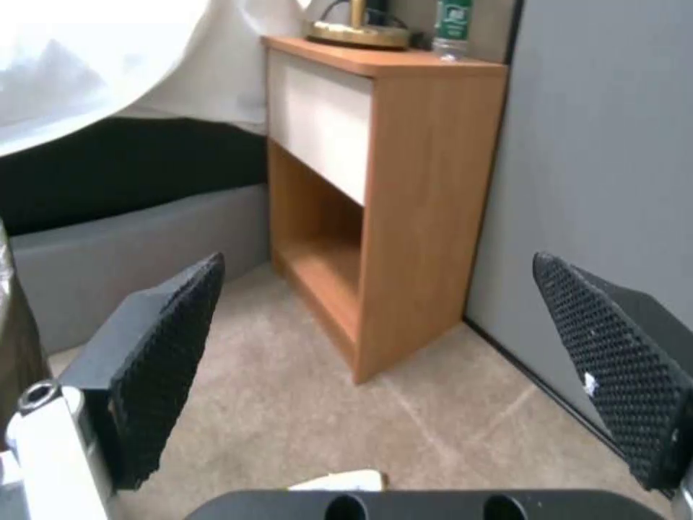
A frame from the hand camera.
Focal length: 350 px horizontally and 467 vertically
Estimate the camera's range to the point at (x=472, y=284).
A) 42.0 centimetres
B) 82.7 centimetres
B
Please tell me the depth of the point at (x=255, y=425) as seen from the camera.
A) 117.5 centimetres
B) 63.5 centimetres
B
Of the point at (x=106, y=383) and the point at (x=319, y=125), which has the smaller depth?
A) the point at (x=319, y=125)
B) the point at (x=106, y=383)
B
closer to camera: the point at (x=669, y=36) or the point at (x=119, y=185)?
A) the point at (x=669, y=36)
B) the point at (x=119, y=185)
A
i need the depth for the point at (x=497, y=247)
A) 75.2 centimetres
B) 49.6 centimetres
A
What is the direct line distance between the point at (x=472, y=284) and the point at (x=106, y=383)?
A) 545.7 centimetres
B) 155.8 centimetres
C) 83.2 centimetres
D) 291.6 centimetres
C
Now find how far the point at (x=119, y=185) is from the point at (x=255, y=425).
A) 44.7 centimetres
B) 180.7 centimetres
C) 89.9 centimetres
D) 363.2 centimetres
A
